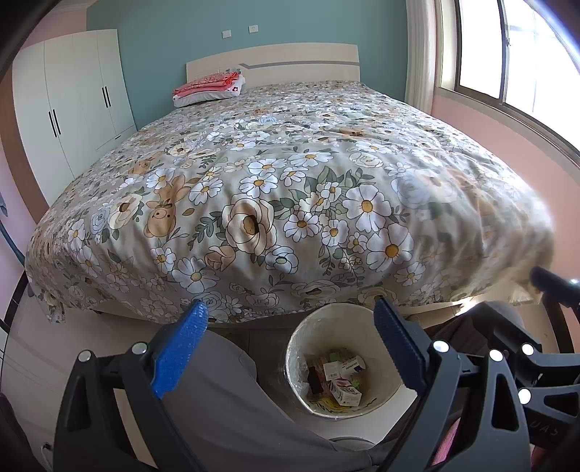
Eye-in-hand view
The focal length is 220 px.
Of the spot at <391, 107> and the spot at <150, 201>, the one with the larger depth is the spot at <391, 107>.
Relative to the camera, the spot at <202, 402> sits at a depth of 19 cm.
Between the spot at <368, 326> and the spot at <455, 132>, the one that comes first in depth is the spot at <368, 326>.
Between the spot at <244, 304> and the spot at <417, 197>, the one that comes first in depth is the spot at <417, 197>.
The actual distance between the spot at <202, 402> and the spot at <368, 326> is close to 40 cm.
